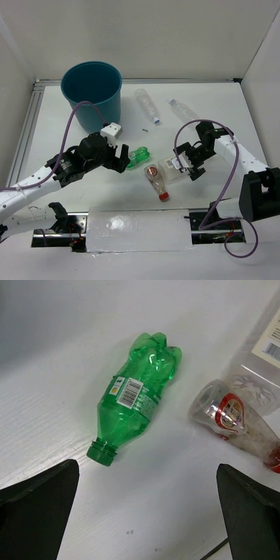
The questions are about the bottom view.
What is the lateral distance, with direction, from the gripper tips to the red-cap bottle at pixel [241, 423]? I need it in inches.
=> Should be 4.0 inches to the right.
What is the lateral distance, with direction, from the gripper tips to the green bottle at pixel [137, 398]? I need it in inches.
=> Should be 0.6 inches to the left.
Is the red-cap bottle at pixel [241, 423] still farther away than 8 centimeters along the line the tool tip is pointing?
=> Yes.
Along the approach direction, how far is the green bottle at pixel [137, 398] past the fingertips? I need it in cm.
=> It's 12.2 centimeters.
